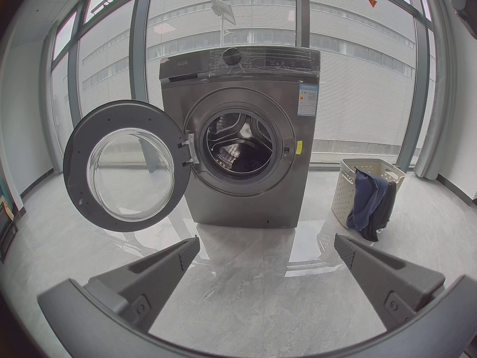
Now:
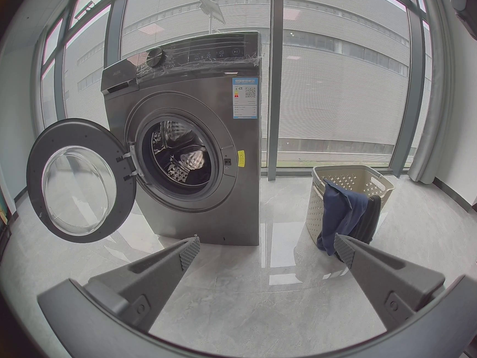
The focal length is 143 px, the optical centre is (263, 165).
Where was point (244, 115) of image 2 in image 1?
[305, 113]
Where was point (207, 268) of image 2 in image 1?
[252, 249]
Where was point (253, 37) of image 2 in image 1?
[317, 55]
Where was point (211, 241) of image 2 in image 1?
[253, 225]
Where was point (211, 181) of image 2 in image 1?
[268, 167]
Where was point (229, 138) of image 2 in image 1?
[291, 130]
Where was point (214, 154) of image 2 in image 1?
[275, 143]
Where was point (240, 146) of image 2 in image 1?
[299, 137]
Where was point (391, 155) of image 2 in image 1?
[398, 154]
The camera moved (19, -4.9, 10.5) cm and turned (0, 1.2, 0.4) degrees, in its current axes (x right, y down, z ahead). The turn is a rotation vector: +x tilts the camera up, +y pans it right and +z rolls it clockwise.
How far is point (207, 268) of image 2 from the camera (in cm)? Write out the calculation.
Same point in image 1: (252, 249)
Lens distortion: too large to triangulate
Depth by eye ≈ 53.9 cm
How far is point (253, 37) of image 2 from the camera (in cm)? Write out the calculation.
Same point in image 1: (317, 55)
Lens distortion: too large to triangulate
Depth by eye ≈ 28.5 cm
